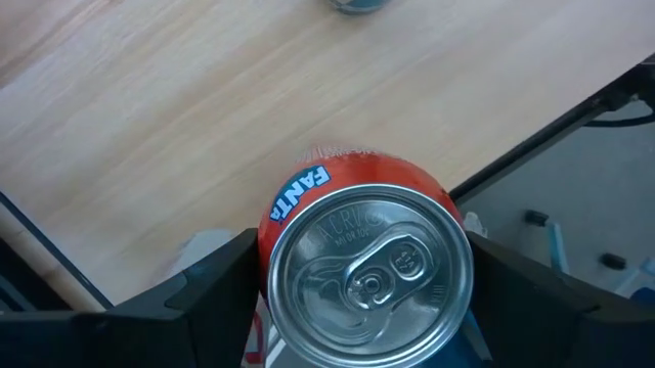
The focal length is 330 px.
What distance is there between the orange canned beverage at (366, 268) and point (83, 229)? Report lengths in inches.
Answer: 7.6 inches
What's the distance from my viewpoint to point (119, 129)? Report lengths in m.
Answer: 0.187 meters
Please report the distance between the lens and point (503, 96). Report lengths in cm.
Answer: 20.4 centimeters
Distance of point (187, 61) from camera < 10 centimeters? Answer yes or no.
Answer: no
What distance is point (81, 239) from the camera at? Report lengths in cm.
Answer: 19.8 centimeters
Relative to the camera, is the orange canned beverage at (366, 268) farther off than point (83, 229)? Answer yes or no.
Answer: no
